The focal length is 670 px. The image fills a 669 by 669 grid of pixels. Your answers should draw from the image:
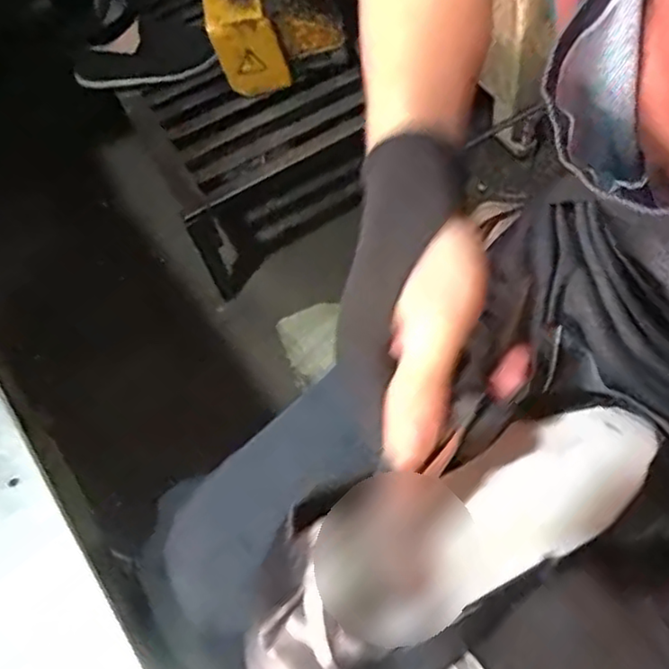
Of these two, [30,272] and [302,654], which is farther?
[30,272]

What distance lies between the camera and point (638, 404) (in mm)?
420

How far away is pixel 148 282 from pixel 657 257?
1070mm

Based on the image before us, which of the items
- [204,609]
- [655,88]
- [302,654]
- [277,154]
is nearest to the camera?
[302,654]

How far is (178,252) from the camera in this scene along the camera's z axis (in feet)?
4.133

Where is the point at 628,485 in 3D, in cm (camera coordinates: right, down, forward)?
(14.9, 7.6, 33.2)

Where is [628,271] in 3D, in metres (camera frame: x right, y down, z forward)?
(0.199, -0.043, 0.438)

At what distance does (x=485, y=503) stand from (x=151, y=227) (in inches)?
41.09

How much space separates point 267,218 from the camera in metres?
1.352

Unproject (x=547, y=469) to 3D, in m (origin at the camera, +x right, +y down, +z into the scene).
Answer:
(0.105, 0.067, 0.328)

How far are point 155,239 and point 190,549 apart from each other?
92.7cm

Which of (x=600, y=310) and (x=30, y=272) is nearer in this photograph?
(x=600, y=310)

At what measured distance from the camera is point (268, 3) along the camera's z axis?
110.6cm

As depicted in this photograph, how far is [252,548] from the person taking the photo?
397mm

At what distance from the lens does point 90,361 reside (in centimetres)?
124.4

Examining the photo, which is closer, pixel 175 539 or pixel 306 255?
pixel 175 539

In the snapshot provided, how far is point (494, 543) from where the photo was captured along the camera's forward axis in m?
0.291

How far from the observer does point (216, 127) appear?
118.5 cm

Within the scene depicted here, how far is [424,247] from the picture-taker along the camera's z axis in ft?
0.876

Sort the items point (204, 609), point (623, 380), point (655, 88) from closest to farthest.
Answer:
1. point (655, 88)
2. point (204, 609)
3. point (623, 380)

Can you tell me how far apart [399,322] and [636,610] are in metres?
0.150

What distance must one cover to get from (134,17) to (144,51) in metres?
0.058

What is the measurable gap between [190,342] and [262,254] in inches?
8.58
